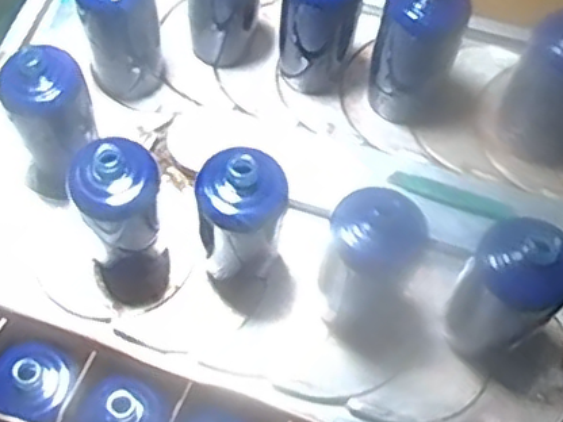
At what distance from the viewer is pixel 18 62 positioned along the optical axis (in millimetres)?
702

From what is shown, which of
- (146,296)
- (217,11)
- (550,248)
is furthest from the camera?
(217,11)

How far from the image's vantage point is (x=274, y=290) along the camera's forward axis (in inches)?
32.16

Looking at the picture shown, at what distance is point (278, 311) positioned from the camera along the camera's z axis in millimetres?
815

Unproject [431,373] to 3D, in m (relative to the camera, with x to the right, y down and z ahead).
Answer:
(0.137, 0.151, 0.765)

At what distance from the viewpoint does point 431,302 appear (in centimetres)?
80.9

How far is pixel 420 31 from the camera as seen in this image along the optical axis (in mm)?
822

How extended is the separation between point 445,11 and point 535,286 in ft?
0.931

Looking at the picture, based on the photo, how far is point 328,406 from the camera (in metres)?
0.755

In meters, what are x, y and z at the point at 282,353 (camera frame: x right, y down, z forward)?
(0.000, 0.142, 0.805)

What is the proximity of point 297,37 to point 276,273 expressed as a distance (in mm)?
264

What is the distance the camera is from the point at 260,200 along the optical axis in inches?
26.94

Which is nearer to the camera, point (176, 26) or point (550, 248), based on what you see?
point (550, 248)

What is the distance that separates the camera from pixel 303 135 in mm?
895

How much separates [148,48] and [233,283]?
0.282 metres

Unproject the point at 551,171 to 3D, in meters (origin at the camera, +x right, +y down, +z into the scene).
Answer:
(0.282, -0.042, 0.885)

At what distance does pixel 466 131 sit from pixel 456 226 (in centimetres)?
12.8

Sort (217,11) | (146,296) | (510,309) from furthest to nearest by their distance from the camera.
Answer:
1. (217,11)
2. (146,296)
3. (510,309)

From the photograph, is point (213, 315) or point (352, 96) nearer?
point (213, 315)

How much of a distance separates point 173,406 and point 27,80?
0.322 meters

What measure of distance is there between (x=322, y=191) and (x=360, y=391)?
214mm

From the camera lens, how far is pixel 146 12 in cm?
84.2
